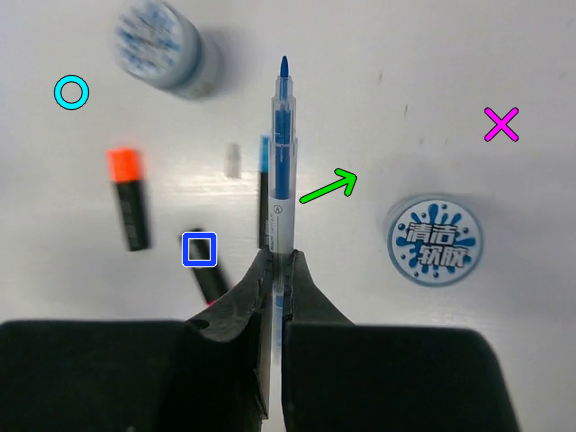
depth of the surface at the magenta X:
29.1 cm
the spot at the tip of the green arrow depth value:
32.1 cm
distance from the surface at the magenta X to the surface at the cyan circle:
42.6 cm
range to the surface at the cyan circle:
37.7 cm
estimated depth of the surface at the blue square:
34.7 cm
